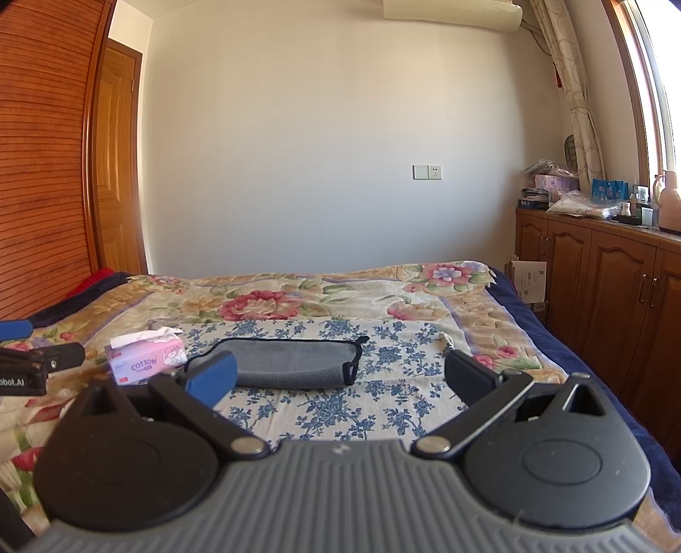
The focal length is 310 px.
How far is the blue-flowered cloth at (x=341, y=404) from where the picture was taken? Reply in plain English.

The blue-flowered cloth at (x=341, y=404) sits about 0.44 m away.

Camera distance of the spot at (x=218, y=235)? Reply in plain English.

1.95 m, roughly.

Compare the spot at (x=568, y=126) with the pink tissue box at (x=147, y=360): which one is closer to the camera? Reply in plain English.

Looks like the pink tissue box at (x=147, y=360).

I'd like the distance from the camera to the spot at (x=473, y=215). Reply in plain English.

The spot at (x=473, y=215) sits about 1.80 m away.

Give me the depth of the spot at (x=147, y=66). Reply in plain English.

About 1.63 m from the camera.

Determine whether the spot at (x=507, y=158) is positioned at a distance of less than 3.8 m from the camera.

Yes

Is the spot at (x=485, y=231) in excess of 3 m from the lens?

No

How far is the spot at (x=174, y=152) from me, looking through this camera? Reply in plain English.

The depth is 1.81 m.

